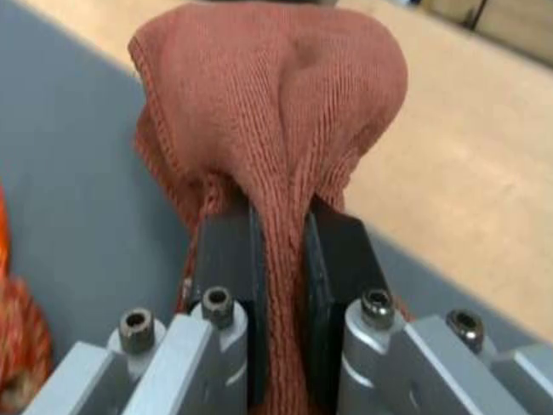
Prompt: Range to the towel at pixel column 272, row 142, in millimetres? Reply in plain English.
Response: The z-distance from the camera to the towel at pixel column 272, row 142 is 122 mm.

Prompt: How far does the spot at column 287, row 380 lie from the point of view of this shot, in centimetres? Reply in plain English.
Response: The spot at column 287, row 380 is at a depth of 10.5 cm.

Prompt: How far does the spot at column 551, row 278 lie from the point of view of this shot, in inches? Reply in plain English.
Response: The spot at column 551, row 278 is at a depth of 10.0 in.

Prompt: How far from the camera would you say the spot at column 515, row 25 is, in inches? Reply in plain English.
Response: Along the camera's viewing axis, the spot at column 515, row 25 is 85.0 in out.

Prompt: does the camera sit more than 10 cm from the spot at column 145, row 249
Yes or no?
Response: Yes

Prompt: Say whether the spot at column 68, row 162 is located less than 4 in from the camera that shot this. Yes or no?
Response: No

